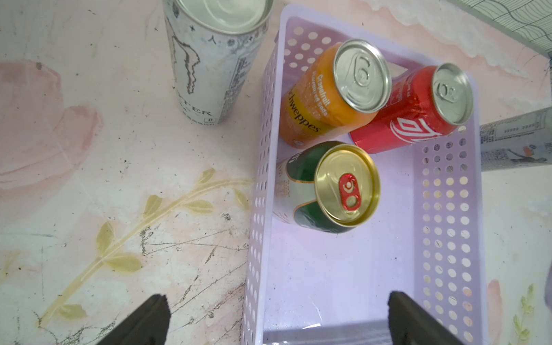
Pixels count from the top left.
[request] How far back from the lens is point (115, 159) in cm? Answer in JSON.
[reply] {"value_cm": 21.6}
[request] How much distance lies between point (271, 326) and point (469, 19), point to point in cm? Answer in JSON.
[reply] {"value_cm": 58.9}
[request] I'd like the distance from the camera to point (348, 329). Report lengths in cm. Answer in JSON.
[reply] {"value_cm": 27.4}
